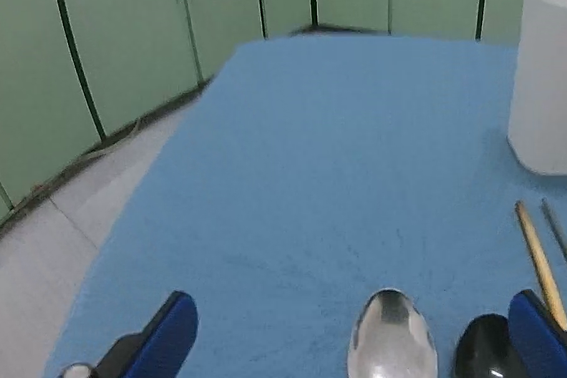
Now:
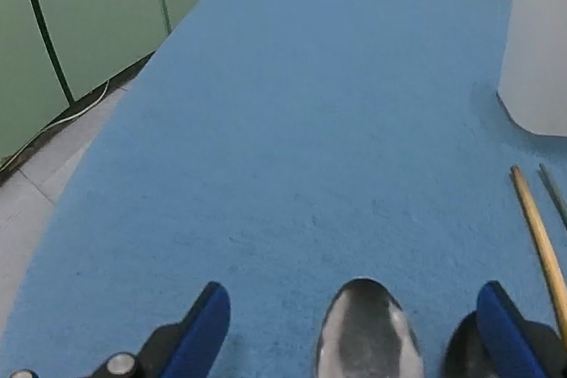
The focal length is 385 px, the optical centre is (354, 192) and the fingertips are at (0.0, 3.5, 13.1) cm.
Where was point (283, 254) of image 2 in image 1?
[320, 272]
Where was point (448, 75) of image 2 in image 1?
[462, 123]
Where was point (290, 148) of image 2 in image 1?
[323, 186]
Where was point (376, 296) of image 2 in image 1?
[399, 303]
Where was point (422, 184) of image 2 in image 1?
[438, 217]
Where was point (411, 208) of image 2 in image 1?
[427, 236]
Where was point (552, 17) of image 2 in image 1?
[550, 70]
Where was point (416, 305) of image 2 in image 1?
[431, 313]
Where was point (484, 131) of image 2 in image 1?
[493, 171]
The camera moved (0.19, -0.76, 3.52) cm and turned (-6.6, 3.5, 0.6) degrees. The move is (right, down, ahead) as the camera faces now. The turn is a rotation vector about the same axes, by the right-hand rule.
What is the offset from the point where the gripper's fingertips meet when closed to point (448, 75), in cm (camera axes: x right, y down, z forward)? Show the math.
Same point in image 1: (462, 123)
Lens distortion: small
Without the rotation = (462, 123) rotated by (6.6, -3.5, -0.6) degrees = (439, 76)
Disparity in x = 439 − 448 = -9 px, too small to triangulate
Depth by eye ≈ 27.2 cm
Right of the camera ≈ 7.0 cm
Down from the camera ≈ -8.7 cm
From the fingertips = (right, down, depth) − fingertips = (7.0, -8.7, 27.2) − (0.0, 3.5, 13.1) = (7.0, -12.2, 14.1) cm
If I closed now, would that point be between the fingertips? no
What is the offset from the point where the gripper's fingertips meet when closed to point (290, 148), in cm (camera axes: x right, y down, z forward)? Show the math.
Same point in image 1: (323, 186)
Lens distortion: small
Without the rotation = (323, 186) rotated by (6.6, -3.5, -0.6) degrees = (298, 142)
Disparity in x = 298 − 290 = 8 px, too small to triangulate
Depth by eye ≈ 21.1 cm
Right of the camera = (x − centre x) × depth / focal length = (290 − 354) × 21.1 / 385 = -3.5 cm
Down from the camera = (y − centre y) × depth / focal length = (148 − 192) × 21.1 / 385 = -2.4 cm
From the fingertips = (right, down, depth) − fingertips = (-3.5, -2.4, 21.1) − (0.0, 3.5, 13.1) = (-3.5, -5.9, 8.0) cm
If I closed now, would that point be between the fingertips? no
